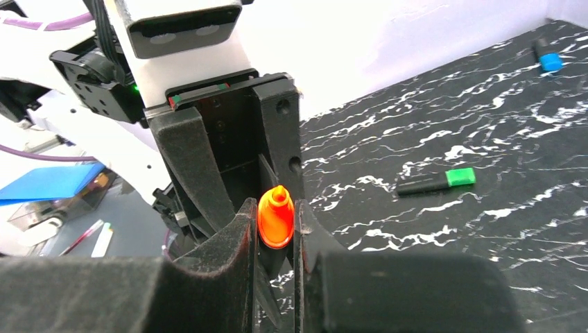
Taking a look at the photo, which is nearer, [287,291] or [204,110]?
[204,110]

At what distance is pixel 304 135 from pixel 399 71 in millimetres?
264

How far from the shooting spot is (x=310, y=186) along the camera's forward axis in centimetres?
54.6

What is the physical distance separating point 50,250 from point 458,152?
90.5cm

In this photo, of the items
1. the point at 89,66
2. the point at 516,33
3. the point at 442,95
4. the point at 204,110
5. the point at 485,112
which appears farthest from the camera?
the point at 516,33

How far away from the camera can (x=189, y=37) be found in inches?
4.93

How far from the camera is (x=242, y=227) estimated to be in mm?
102

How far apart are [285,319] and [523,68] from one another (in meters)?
0.61

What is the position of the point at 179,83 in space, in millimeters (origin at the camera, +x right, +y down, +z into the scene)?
(-56, -42, 147)

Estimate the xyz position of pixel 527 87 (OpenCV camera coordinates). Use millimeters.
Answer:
(408, -145, 521)

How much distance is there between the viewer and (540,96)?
49.5cm

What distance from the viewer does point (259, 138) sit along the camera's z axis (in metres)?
0.16

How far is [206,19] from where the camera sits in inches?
4.49

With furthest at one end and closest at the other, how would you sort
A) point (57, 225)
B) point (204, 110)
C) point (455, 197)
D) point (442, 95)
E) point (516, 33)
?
1. point (57, 225)
2. point (516, 33)
3. point (442, 95)
4. point (455, 197)
5. point (204, 110)

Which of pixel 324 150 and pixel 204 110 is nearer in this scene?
pixel 204 110

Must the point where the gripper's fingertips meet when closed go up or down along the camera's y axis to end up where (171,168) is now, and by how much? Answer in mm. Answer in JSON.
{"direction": "up", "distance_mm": 18}

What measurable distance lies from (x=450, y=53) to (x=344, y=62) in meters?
0.24

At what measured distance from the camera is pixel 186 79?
14.7cm

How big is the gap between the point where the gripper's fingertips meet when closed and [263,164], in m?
0.03

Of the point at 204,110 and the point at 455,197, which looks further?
the point at 455,197

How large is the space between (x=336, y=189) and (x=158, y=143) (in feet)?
1.35

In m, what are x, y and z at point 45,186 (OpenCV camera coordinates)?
(-0.633, 0.044, 0.755)

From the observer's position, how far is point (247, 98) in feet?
0.51

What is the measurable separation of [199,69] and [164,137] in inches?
1.61

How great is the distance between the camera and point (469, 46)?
657 millimetres

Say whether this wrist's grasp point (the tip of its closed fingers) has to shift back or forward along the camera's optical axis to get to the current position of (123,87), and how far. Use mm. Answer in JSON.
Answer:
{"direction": "forward", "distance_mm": 79}

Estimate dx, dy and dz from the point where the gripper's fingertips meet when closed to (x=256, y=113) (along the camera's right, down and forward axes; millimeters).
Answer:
(-12, -47, 7)
